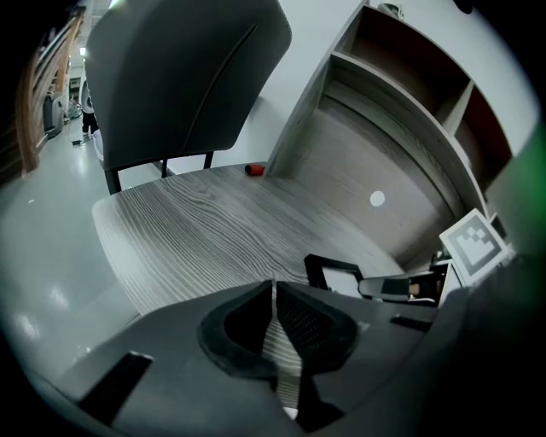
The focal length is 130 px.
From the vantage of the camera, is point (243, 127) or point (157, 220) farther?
point (243, 127)

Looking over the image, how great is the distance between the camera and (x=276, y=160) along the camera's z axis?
31.1 centimetres

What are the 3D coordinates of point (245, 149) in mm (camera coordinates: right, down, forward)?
(-104, -262, 451)

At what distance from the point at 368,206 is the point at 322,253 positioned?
0.29 metres

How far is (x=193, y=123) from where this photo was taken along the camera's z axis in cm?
21.7

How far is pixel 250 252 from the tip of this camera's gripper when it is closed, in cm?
4.8

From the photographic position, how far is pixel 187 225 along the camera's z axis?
0.13 metres

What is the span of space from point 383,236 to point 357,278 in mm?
321

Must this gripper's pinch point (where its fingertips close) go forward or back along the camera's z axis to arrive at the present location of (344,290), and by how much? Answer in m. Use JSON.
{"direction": "forward", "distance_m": 0.035}

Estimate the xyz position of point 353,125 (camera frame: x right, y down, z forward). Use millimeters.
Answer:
(226, -259, 279)

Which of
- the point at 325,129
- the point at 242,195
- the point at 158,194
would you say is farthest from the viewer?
the point at 325,129

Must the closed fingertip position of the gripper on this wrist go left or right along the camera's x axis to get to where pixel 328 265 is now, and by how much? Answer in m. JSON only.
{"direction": "right", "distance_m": 0.068}

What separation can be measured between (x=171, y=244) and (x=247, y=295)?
88 mm

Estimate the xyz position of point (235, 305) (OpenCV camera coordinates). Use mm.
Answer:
(-21, 50, 64)

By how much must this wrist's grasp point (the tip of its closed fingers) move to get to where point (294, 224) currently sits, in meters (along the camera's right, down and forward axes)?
(0.031, -0.044, 0.114)

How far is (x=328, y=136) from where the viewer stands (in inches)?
12.65

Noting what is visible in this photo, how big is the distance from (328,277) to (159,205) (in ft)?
0.74

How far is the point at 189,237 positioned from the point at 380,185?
469 mm

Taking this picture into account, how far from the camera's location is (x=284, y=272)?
0.462 feet

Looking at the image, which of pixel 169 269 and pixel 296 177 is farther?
pixel 296 177

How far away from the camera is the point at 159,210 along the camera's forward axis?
0.12 meters

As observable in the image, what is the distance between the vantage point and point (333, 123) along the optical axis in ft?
0.98

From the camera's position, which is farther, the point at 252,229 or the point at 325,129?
the point at 325,129

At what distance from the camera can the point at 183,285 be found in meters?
0.09

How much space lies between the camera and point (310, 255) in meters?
0.16

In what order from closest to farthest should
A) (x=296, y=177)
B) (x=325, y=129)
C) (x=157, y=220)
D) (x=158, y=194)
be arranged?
(x=157, y=220) → (x=158, y=194) → (x=325, y=129) → (x=296, y=177)

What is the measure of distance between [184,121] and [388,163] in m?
0.52
